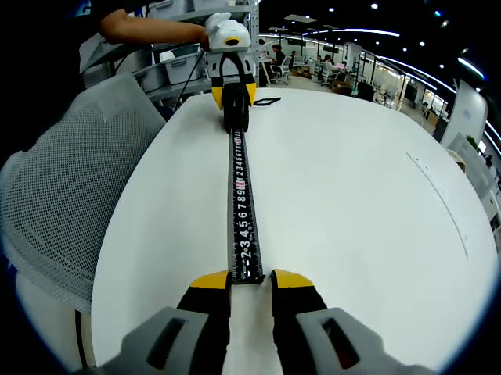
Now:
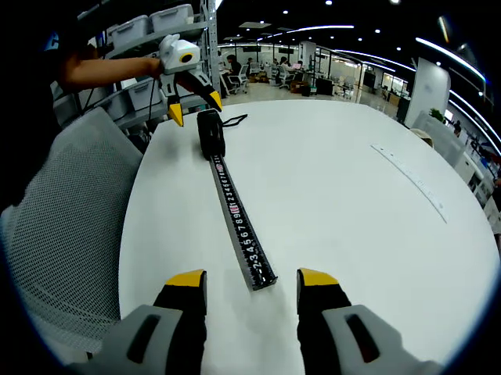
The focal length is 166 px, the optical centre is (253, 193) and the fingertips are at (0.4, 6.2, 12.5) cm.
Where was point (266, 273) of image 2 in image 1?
[254, 267]
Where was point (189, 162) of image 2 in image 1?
[210, 135]
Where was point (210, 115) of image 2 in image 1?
[237, 88]
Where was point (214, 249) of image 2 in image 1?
[206, 225]
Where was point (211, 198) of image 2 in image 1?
[220, 171]
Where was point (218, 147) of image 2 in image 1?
[241, 120]
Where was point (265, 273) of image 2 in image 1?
[253, 266]
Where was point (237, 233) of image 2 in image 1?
[235, 211]
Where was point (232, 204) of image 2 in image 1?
[239, 179]
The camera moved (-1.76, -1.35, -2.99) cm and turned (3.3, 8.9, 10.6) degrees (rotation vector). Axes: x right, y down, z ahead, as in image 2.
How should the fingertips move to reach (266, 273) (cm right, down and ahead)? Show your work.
Match in image 1: (254, 267)
Lens distortion: small
Without the rotation = (254, 267) rotated by (-3.3, -8.9, -10.6) degrees = (243, 280)
Shift in x = 243 - 266 = -23 px
Pixels from centre = 243 - 253 = -10 px
Depth = (focal length * move right - pixels from centre * move ahead) / shift = (166 * (-1.76) - (-10) * (-2.99)) / (-23) = (-292.16 - 29.9) / (-23) = -322.06 / (-23) = 14.0 cm
Right of the camera ~ 1.2 cm
Down from the camera ~ 7.4 cm
From the fingertips = (right, down, depth) - fingertips = (1.2, 7.4, 14.0) - (0.4, 6.2, 12.5) = (0.8, 1.2, 1.5) cm
Would the fingertips close on that exact spot? maybe
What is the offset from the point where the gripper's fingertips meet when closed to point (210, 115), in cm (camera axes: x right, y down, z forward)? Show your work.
Match in image 1: (237, 88)
Lens distortion: significant, but it mostly cancels in the depth
Without the rotation = (237, 88) rotated by (-3.3, -8.9, -10.6) degrees = (193, 104)
Shift in x = 193 - 210 = -17 px
Pixels from centre = 193 - 253 = -60 px
Depth = (focal length * move right - pixels from centre * move ahead) / shift = (166 * (-1.76) - (-60) * (-2.99)) / (-17) = (-292.16 - 179.4) / (-17) = -471.56 / (-17) = 27.7 cm
Right of the camera ~ -8.1 cm
Down from the camera ~ -14.6 cm
From the fingertips = (right, down, depth) - fingertips = (-8.1, -14.6, 27.7) - (0.4, 6.2, 12.5) = (-8.5, -20.8, 15.2) cm
Would the fingertips close on that exact spot? no
